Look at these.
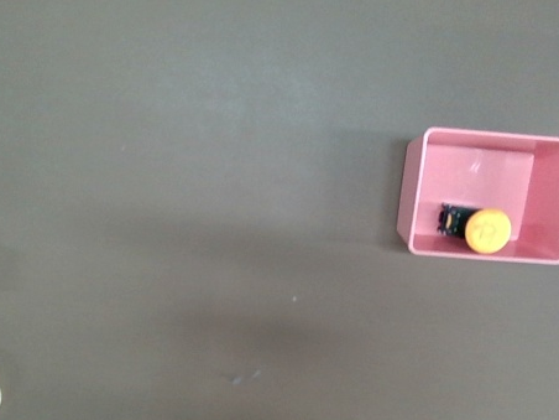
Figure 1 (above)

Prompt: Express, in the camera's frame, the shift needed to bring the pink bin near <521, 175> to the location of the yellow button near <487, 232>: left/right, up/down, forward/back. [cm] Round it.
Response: 7 left, 6 down and 7 back

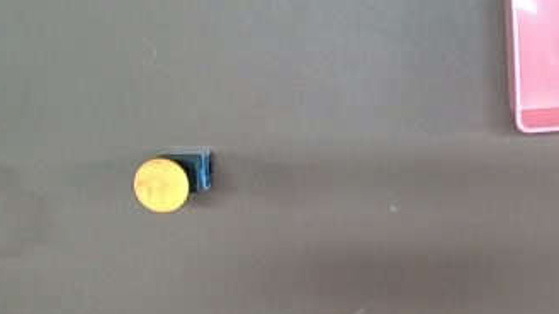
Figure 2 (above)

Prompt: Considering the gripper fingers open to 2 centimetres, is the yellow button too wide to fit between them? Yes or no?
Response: yes

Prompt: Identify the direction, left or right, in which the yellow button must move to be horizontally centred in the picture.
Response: right

